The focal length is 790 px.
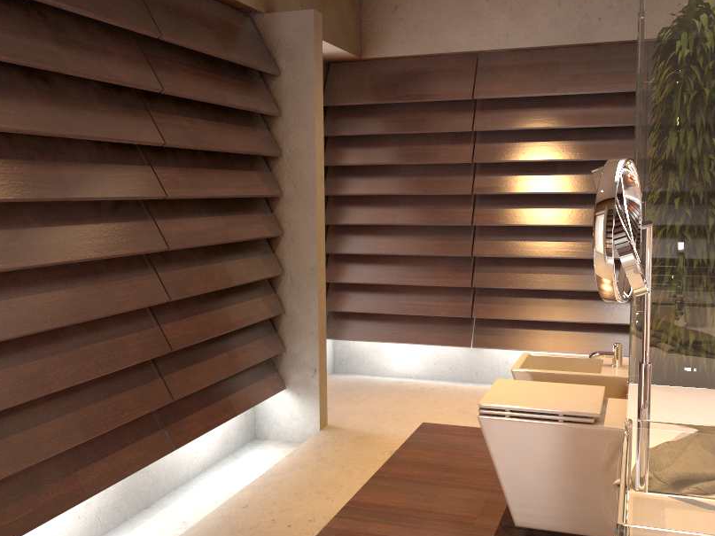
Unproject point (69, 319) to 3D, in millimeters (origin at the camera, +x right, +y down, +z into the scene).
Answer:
(-874, 156, 2391)

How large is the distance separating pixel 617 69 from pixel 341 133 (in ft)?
5.56

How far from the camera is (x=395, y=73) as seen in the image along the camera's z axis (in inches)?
195

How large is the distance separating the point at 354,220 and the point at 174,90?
2.28 m

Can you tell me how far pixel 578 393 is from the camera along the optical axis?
8.67 feet

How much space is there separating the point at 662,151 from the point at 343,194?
3051 mm

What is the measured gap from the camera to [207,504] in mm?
3113

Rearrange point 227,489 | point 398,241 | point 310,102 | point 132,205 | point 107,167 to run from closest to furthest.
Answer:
point 107,167 < point 132,205 < point 227,489 < point 310,102 < point 398,241

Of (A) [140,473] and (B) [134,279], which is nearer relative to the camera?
(B) [134,279]

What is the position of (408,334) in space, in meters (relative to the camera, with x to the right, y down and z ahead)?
(0.32, 0.42, 5.01)

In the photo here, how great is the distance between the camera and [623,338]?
4.58 m

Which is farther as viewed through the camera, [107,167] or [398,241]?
[398,241]

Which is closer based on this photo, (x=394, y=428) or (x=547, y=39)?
(x=394, y=428)

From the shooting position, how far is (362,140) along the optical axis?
16.6 ft

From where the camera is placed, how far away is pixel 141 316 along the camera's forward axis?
2.85m

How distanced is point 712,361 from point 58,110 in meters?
2.03

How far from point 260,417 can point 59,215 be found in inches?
71.0

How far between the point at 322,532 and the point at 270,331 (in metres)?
1.32

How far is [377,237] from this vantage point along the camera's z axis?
5.04 metres

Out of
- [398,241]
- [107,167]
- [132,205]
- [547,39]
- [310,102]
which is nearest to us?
[107,167]

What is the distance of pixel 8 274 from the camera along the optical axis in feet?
7.45

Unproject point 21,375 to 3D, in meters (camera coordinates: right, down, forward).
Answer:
(-0.96, 0.31, 2.25)

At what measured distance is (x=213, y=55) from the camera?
317cm
